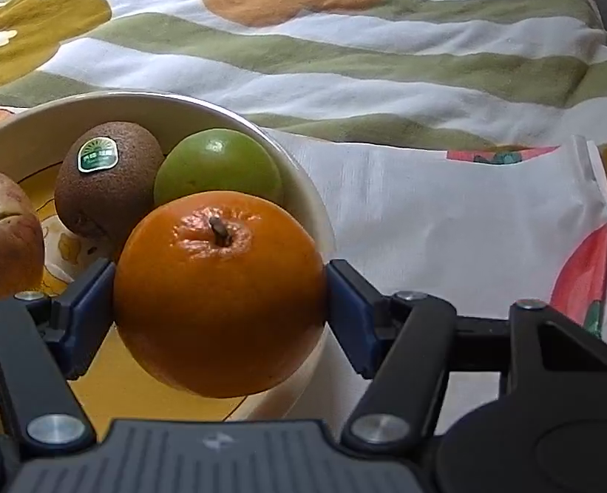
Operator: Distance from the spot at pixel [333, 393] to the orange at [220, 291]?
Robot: 11.6 cm.
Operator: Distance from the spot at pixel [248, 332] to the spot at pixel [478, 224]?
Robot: 17.7 cm.
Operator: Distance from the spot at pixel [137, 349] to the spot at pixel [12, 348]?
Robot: 5.0 cm.
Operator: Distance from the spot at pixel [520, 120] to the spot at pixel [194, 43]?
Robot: 38.8 cm.
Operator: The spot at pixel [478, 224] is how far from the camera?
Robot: 26.5 cm.
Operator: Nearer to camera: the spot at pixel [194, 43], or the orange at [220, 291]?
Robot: The orange at [220, 291].
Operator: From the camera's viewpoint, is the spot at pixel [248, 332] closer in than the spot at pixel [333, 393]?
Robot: Yes.
